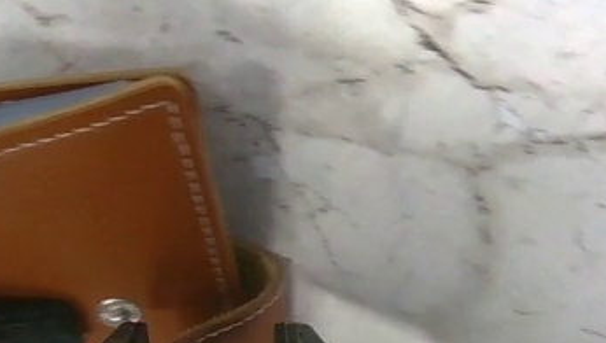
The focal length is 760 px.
I want to know how far the spot at [352, 105] is from the camera. In mm, please. Number only.
140
I want to know how far the spot at [340, 263] is from the camera. In mm, please. Number only.
157
I want to know how far the spot at [473, 293] is from the camera. In mm, please. Number only.
145
I want to know how far the spot at [450, 259] is from the camera. In mm, please. Number only.
144
I want to know how far the spot at [454, 244] is from the camera. In mm, please. Number only.
143
I want to know how far the spot at [317, 79] is from the camera. In mm, please. Number only.
141
